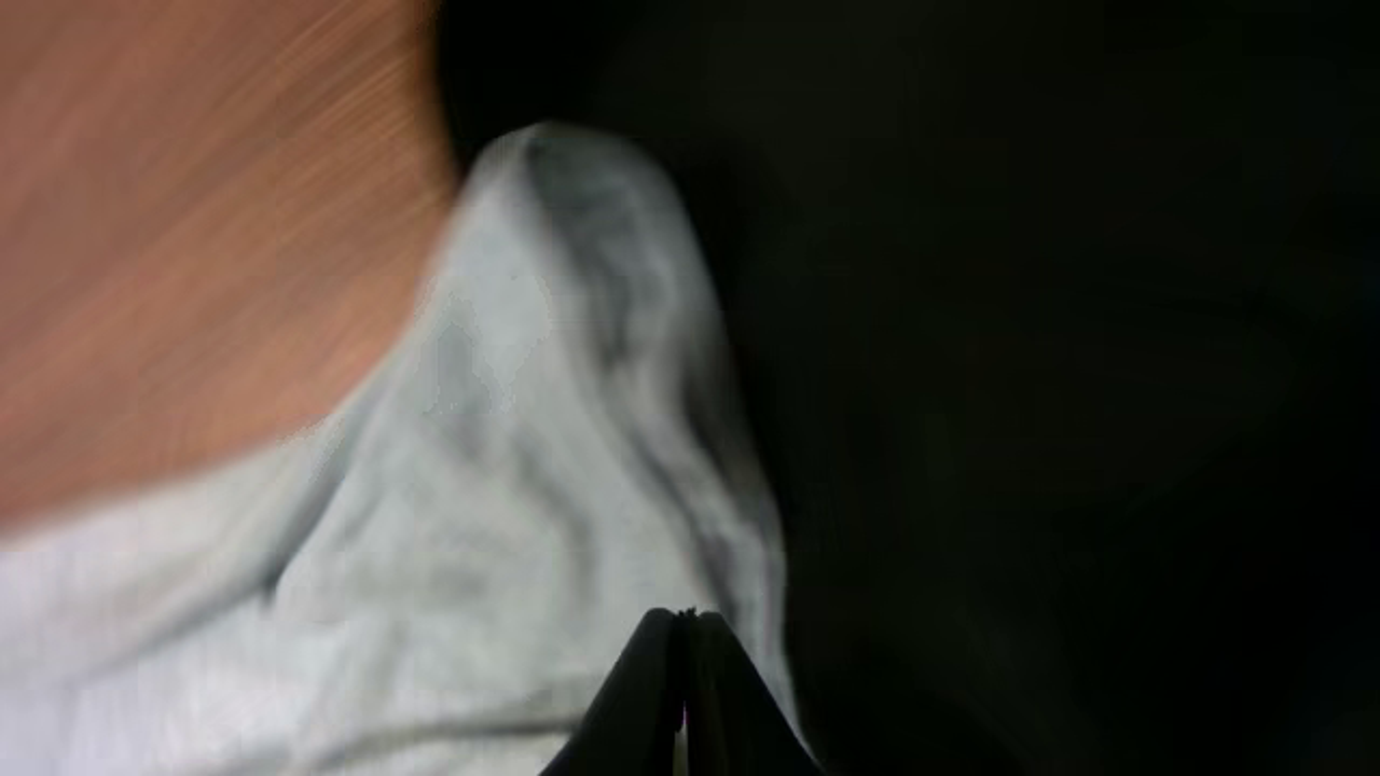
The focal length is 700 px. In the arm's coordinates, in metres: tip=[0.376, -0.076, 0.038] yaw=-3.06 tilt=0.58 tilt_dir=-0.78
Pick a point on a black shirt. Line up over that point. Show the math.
Black shirt: at (1036, 324)
Where the gripper would land: (774, 565)
Offset right in the picture ≈ 0.046 m
Offset up in the picture ≈ 0.046 m
Picture right, in the arm's axes = (cos(yaw), sin(yaw)) = (cos(-3.06), sin(-3.06)) = (-0.997, -0.082)
Picture up, in the arm's axes = (-sin(yaw), cos(yaw)) = (0.082, -0.997)
Move = offset right * picture right + offset up * picture up = 0.046 * (-0.997, -0.082) + 0.046 * (0.082, -0.997) = (-0.042, -0.050) m
Target = tip + move = (0.376, -0.076) + (-0.042, -0.050) = (0.334, -0.126) m
Distance to move = sqrt((-0.042)^2 + (-0.050)^2) = 0.065 m
Lined up already (within 0.02 m)? 0.065 >= 0.02, so no
